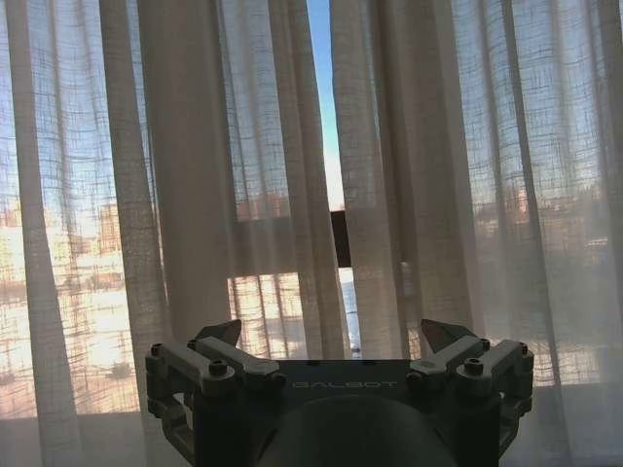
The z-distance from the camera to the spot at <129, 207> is 71.9 cm.
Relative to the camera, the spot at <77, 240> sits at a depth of 81.2 cm.
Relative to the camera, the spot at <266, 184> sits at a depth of 74.5 cm.
